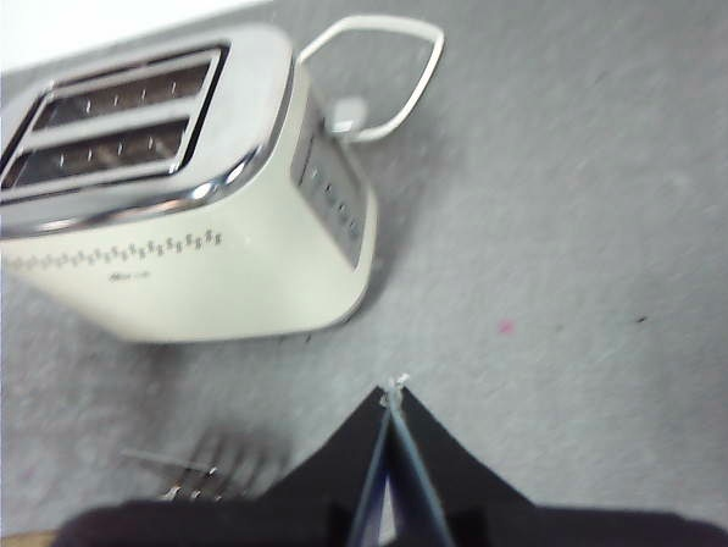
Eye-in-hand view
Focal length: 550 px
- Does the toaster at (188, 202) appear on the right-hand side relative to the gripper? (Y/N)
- N
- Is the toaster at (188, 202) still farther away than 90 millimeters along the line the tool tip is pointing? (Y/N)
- Y
